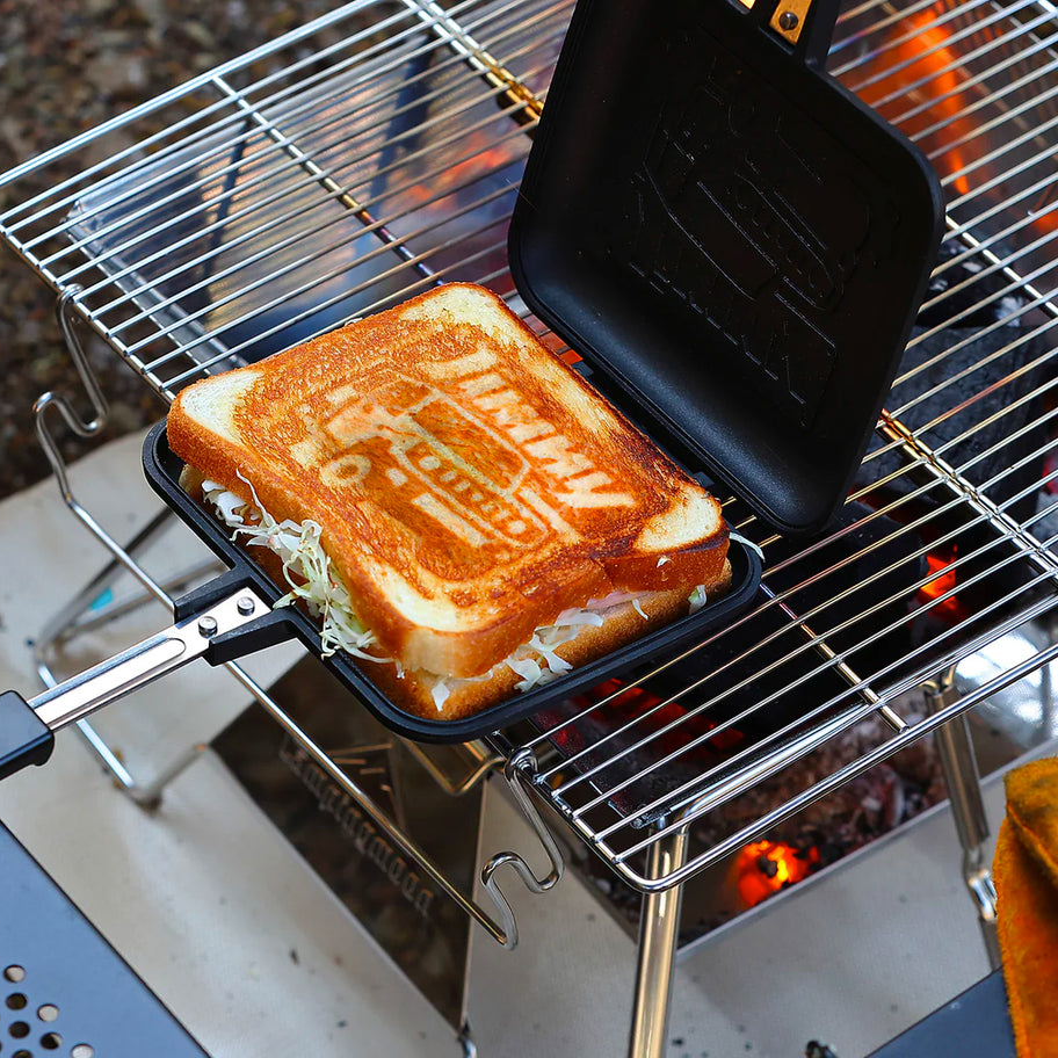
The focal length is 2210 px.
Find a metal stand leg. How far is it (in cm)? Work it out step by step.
Location: (966, 809)
Edge pixels: (943, 675), (998, 965)
Size in pixels = √((998 − 943)² + (965 − 675)²) = 295 px
True size ≈ 9.5 cm
Depth = focal length × true size / size in pixels = 2210 × 9.5 / 295 = 71.2 cm
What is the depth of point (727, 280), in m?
0.586
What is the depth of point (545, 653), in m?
0.548
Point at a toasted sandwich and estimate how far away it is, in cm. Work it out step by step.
Location: (448, 502)
Edge pixels: (176, 398), (714, 598)
Size in pixels = √((714 − 176)² + (598 − 398)²) = 574 px
True size ≈ 14.7 cm
Depth = focal length × true size / size in pixels = 2210 × 14.7 / 574 = 56.6 cm
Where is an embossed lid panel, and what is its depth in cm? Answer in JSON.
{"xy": [723, 231], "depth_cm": 58.5}
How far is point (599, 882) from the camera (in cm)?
74.4
